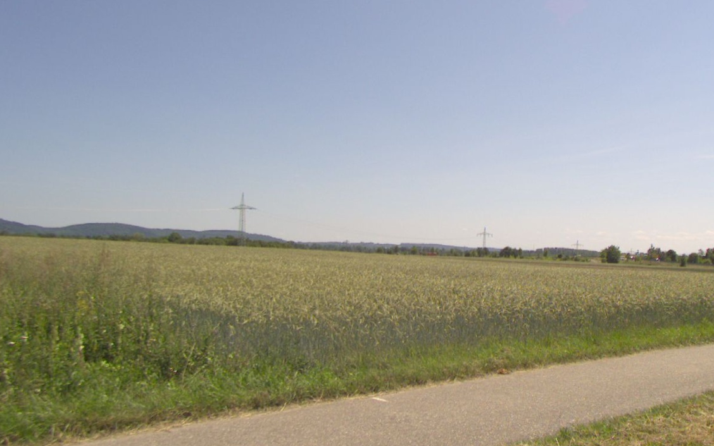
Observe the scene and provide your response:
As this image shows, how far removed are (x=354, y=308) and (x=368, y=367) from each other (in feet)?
8.30

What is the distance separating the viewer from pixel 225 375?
329 inches

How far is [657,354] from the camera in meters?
11.9

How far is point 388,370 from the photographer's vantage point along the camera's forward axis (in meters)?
8.92

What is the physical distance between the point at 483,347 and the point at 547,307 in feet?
9.10

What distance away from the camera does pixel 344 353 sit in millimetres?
9572

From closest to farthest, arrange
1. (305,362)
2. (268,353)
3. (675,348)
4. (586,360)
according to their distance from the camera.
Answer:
(305,362) < (268,353) < (586,360) < (675,348)

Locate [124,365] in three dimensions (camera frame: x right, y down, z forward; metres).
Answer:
(-3.27, 1.96, 9.10)

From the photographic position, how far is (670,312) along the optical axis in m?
15.7

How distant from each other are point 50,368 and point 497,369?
21.1 ft

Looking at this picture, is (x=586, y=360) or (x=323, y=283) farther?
(x=323, y=283)

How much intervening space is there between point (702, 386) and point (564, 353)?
2627mm

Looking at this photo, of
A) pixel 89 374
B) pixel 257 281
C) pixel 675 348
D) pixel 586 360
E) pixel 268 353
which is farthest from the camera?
pixel 257 281

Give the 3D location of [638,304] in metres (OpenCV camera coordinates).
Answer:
(6.83, 1.88, 14.56)

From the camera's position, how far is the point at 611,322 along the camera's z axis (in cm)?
1416

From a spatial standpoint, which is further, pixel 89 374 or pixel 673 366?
pixel 673 366

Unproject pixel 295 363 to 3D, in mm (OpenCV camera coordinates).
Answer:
(-919, 2056, 9546)

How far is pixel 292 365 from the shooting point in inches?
372

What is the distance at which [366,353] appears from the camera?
32.6 ft

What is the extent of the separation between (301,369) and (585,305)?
9.01m

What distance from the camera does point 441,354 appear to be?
10.5 m

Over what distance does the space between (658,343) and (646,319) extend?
229 cm
